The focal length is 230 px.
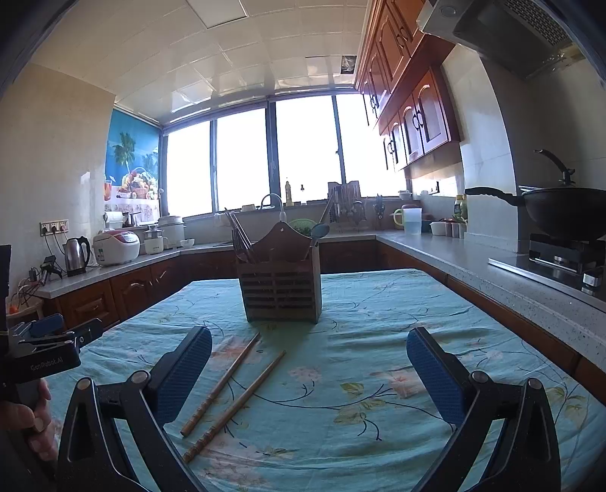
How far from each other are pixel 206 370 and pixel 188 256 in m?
1.494

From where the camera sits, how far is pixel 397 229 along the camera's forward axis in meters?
1.804

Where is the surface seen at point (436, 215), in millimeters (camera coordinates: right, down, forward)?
(1003, -337, 1597)

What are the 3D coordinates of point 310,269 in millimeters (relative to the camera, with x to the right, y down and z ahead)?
(5, 18, 396)

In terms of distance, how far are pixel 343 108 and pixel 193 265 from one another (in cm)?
199.6

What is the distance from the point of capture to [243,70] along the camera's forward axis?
1.411m

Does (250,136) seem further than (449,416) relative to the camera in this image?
Yes

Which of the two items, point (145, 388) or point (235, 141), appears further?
point (235, 141)

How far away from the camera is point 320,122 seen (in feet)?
6.575

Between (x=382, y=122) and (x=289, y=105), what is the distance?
39.24 inches

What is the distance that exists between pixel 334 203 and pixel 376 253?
561mm

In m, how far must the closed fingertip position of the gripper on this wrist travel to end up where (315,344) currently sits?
0.226

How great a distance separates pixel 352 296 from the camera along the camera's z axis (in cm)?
52.4

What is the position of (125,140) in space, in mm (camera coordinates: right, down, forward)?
(-1686, -1093, 1443)

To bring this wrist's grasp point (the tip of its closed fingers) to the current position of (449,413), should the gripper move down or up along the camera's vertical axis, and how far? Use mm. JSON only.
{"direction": "down", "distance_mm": 17}

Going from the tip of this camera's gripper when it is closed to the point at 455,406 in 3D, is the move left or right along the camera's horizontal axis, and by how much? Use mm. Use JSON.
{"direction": "right", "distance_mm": 48}

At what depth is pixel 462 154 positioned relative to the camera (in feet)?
2.614

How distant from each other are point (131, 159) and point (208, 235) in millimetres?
1132

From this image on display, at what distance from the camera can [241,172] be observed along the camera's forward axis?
2.133 meters

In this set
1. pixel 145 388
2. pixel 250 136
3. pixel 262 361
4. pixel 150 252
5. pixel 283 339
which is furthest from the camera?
pixel 250 136

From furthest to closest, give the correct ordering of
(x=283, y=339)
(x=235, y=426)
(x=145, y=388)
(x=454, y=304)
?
(x=454, y=304)
(x=283, y=339)
(x=235, y=426)
(x=145, y=388)

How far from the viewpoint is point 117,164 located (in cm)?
141.3

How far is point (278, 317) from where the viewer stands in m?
0.427

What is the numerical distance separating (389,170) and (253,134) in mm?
1362

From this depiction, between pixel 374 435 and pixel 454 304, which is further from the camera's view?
pixel 454 304

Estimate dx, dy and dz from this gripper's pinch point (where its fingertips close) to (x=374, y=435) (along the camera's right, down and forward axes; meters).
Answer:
(0.058, 0.118, 0.026)

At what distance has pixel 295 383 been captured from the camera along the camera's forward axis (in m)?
0.247
